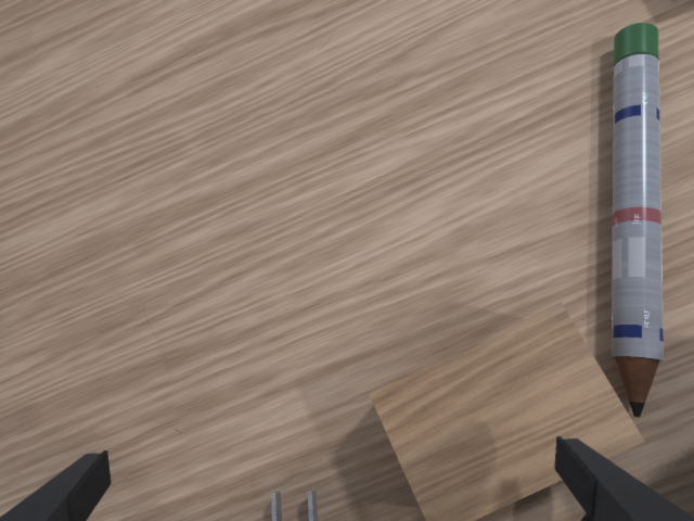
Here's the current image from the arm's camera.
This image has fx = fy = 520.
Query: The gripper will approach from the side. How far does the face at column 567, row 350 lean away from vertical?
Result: About 90 deg.
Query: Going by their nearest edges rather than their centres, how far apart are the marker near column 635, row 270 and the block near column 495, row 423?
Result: About 10 millimeters.
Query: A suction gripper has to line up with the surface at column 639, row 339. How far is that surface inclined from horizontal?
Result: About 13 deg.
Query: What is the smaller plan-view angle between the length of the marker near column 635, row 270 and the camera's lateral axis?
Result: About 83 deg.
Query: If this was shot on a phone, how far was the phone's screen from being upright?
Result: About 72 deg.
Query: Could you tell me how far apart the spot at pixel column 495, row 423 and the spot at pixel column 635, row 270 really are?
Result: About 75 millimeters.
